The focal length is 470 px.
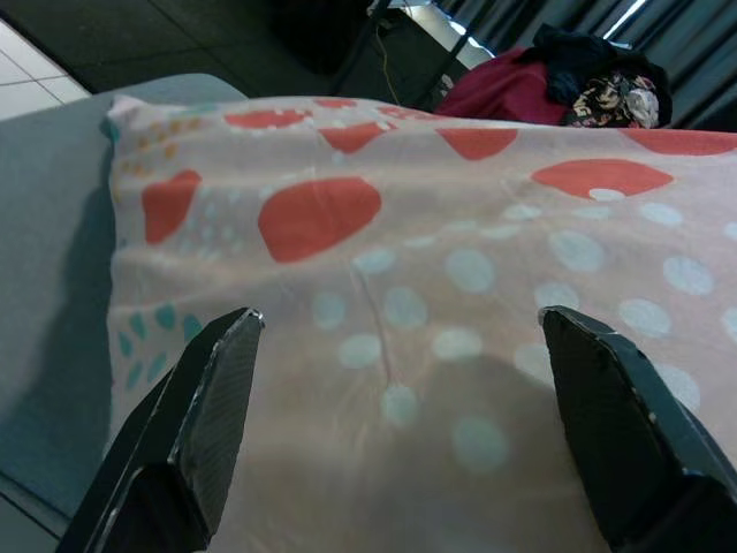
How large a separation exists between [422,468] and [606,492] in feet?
0.124

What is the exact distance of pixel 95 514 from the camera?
61mm

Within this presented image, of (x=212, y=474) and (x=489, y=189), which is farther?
(x=489, y=189)

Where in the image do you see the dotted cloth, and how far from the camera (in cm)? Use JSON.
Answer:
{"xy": [438, 298], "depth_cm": 13.2}

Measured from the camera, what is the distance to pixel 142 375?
172 millimetres

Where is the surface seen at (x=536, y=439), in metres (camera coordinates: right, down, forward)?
(0.036, 0.035, 0.101)

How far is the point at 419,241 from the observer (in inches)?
6.16

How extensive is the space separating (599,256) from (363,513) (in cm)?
9.2

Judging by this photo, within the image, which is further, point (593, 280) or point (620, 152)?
point (620, 152)

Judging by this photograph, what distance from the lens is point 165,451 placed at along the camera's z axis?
0.067 meters

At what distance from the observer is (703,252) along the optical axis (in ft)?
0.425

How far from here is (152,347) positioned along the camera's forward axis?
0.173m

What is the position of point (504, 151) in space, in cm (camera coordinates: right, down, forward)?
(5.3, -4.9, 18.6)

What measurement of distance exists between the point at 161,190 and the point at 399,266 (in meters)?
0.151

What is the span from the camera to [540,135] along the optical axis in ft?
0.610

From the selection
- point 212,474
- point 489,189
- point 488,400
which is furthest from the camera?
point 489,189

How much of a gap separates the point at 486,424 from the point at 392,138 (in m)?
0.143

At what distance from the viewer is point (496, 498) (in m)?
0.097
